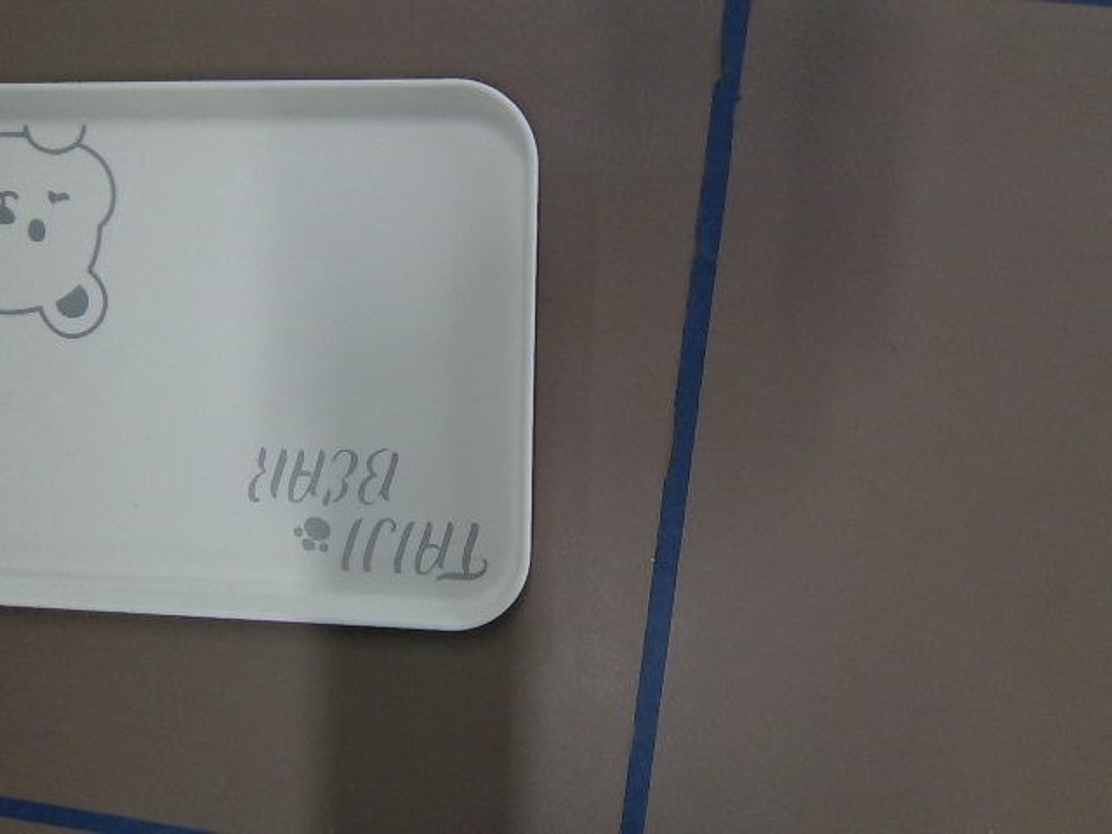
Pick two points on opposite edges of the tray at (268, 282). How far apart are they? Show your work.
True size ≈ 22.7 cm
Edges: (268, 82), (268, 617)
Size in the image = 617 - 82 = 535 px
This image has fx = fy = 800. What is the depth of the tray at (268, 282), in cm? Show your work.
Depth = focal length * true size / size in the image = 800 * 22.7 / 535 = 33.9 cm
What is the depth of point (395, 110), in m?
0.33
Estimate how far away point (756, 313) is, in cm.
32.9
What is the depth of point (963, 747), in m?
0.34
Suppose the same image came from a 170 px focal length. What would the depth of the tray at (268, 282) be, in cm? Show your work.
Depth = focal length * true size / size in the image = 170 * 22.7 / 535 = 7.2 cm
